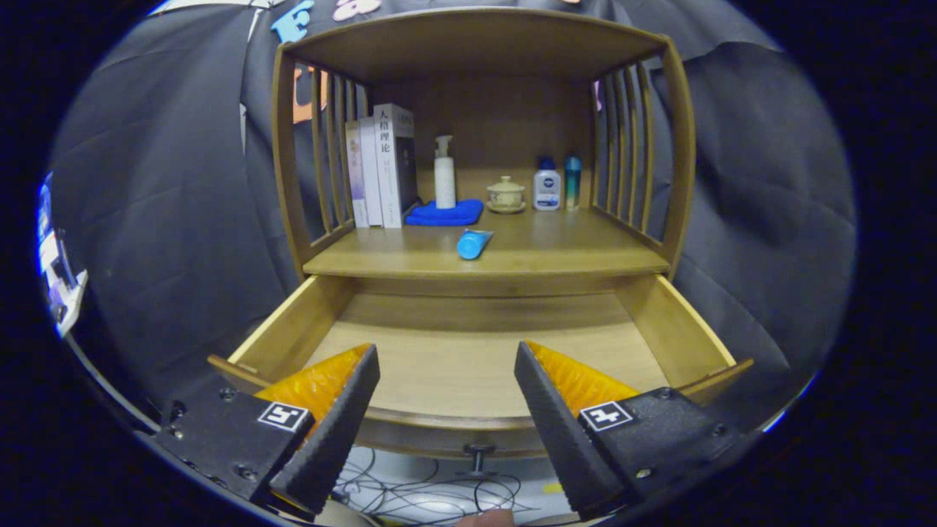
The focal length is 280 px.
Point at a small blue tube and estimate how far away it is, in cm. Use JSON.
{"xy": [472, 240], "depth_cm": 36.2}
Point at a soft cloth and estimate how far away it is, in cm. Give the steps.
Position in the image: (427, 216)
Edge pixels: (408, 215), (480, 211)
Apparent size = sqrt((480 - 408)^2 + (215 - 211)^2) = 72 px
Real size ≈ 14.6 cm
Depth = focal length * real size / apparent size = 280 * 14.6 / 72 = 56.8 cm
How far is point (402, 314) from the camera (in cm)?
42.8
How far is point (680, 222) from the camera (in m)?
0.27
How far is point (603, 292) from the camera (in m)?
0.44
